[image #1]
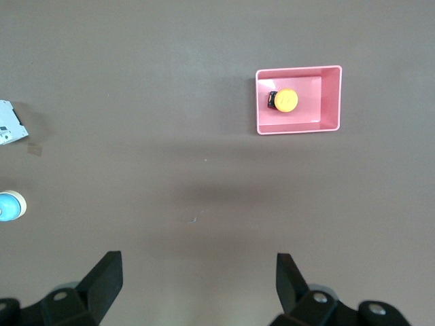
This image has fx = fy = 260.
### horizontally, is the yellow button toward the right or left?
Right

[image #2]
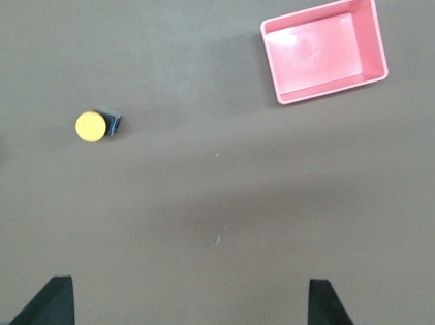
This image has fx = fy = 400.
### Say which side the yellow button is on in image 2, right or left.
Left

